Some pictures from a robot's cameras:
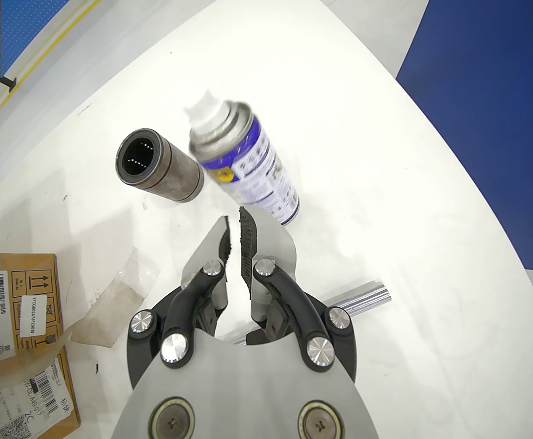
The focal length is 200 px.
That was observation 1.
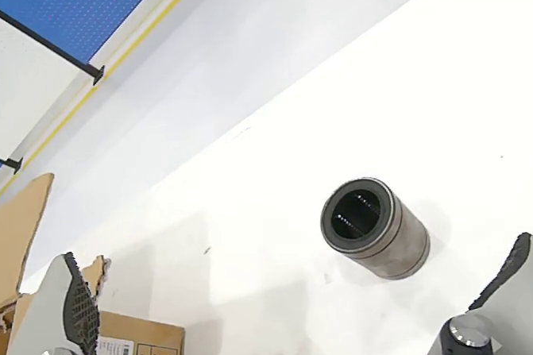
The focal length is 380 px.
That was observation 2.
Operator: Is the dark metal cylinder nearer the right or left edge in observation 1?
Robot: left
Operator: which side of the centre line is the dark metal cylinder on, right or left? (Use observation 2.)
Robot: right
